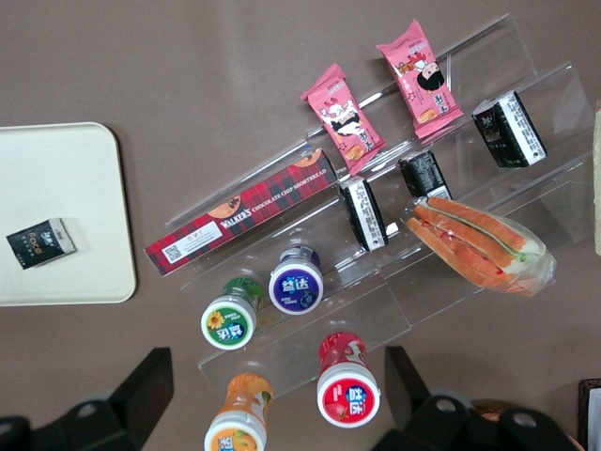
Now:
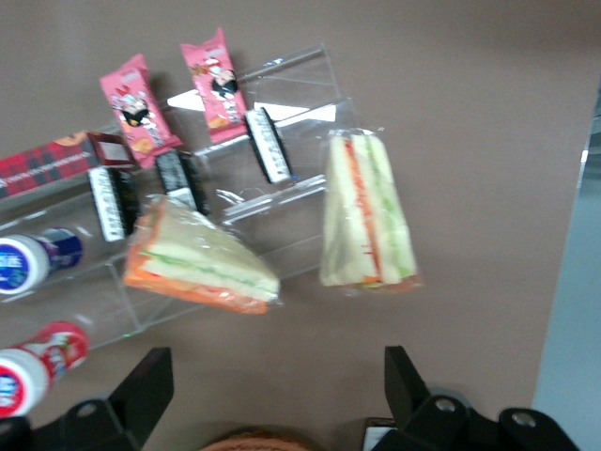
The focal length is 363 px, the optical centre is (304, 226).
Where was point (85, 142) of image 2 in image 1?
[321, 159]
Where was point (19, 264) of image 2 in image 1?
[306, 285]
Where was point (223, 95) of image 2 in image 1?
[430, 88]
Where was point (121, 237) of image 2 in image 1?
[382, 244]
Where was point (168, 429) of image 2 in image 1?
[385, 417]
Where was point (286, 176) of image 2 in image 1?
[542, 156]
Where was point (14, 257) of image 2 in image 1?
[302, 280]
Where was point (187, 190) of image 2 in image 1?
[444, 188]
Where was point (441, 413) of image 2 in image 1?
on the gripper
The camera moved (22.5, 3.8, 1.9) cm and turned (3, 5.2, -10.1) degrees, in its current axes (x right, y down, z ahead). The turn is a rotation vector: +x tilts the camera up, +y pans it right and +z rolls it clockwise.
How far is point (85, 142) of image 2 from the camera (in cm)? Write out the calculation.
Same point in image 1: (321, 159)
Lens distortion: small
With the camera's turn undone = (321, 159) rotated by (-3, -5.2, 10.1) degrees = (298, 180)
Parallax in x = 298 − 85 = 213 px
Pixels from centre = 298 − 304 = -6 px
Depth = (focal length × move right − pixels from centre × move ahead) / parallax = (363 × 22.5 − (-6) × 1.9) / 213 = (8167.5 − (-11.4)) / 213 = 8178.9 / 213 = 38.4 cm
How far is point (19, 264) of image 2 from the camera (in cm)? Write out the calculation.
Same point in image 1: (306, 285)
Lens distortion: small
With the camera's turn undone = (306, 285) rotated by (-3, -5.2, 10.1) degrees = (261, 301)
Parallax in x = 261 − 19 = 242 px
Pixels from centre = 261 − 304 = -43 px
Depth = (focal length × move right − pixels from centre × move ahead) / parallax = (363 × 22.5 − (-43) × 1.9) / 242 = (8167.5 − (-81.7)) / 242 = 8249.2 / 242 = 34.1 cm
